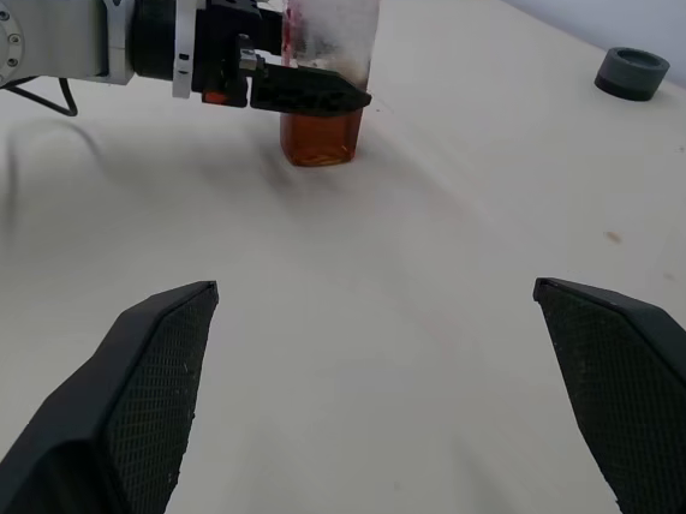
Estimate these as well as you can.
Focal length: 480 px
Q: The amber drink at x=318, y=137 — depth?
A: 33.9 cm
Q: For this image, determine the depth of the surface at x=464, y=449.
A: 20.7 cm
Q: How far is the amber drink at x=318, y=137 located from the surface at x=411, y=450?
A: 22.1 cm
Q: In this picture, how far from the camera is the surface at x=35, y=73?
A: 25.5 cm
